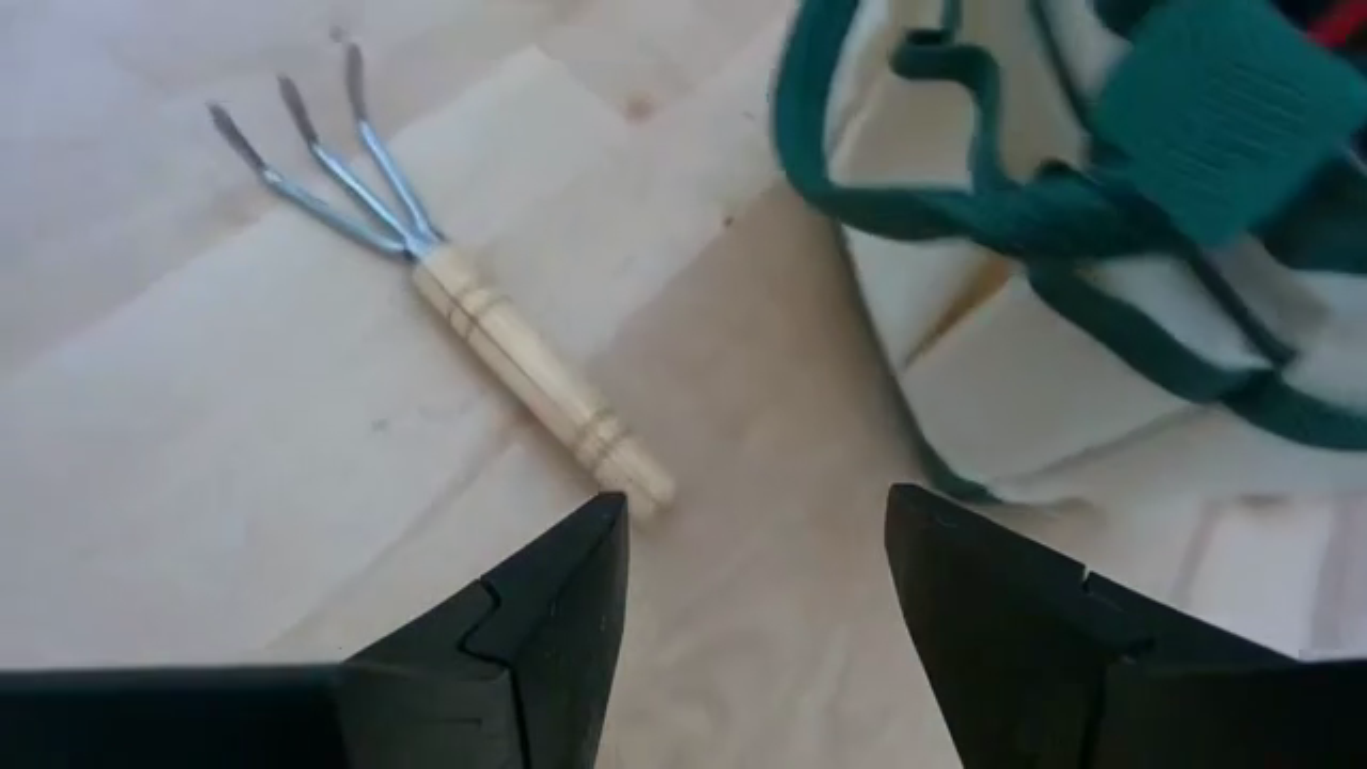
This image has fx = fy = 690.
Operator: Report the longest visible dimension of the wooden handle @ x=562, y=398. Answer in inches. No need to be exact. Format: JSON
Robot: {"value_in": 4}
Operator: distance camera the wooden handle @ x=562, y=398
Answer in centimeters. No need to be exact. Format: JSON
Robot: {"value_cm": 17}
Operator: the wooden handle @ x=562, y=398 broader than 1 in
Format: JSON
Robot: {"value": false}
